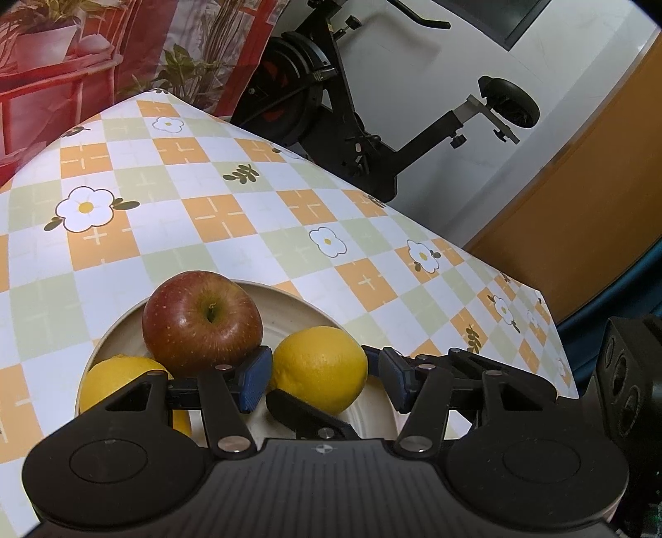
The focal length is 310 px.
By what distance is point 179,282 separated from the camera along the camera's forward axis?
0.140 m

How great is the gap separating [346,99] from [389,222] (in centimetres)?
69.2

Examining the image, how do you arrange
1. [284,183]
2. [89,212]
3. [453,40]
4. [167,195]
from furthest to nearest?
[453,40] > [284,183] > [167,195] > [89,212]

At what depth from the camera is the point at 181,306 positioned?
0.133 m

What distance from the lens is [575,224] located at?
491 mm

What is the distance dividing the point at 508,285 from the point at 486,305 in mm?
157

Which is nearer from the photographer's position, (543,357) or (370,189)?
(543,357)

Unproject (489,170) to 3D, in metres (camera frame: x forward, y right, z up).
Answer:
(1.037, 0.645, 0.431)

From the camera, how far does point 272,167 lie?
35.0 cm

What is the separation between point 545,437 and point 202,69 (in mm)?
975

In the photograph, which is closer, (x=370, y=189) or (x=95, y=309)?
(x=95, y=309)

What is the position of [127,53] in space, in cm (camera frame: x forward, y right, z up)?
(44.8, -45.0, 51.5)

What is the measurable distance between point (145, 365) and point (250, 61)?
1.013 m

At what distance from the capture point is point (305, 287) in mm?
263

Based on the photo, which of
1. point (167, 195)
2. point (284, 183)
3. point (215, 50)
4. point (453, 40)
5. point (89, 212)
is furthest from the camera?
point (453, 40)

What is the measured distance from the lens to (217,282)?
0.492ft

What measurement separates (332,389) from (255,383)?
1.70 inches

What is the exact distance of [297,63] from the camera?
0.849 meters

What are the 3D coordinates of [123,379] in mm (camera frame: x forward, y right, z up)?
(102, -83, -41)

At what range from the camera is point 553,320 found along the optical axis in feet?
2.015

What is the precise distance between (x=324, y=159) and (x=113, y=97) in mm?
733

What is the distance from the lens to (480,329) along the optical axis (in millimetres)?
366

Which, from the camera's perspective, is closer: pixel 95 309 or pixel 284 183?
pixel 95 309
